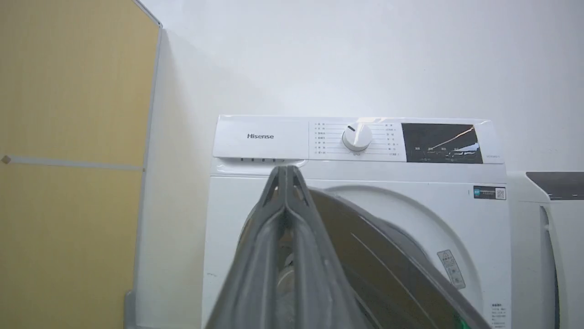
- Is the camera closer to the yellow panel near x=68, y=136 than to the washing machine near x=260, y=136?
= No
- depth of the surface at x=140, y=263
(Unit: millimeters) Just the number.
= 968
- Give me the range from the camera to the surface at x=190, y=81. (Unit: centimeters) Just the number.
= 103.7
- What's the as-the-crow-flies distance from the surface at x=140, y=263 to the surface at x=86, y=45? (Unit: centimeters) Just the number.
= 88.2
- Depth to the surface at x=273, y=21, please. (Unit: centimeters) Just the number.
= 103.3
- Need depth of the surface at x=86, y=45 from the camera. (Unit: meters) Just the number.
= 0.718
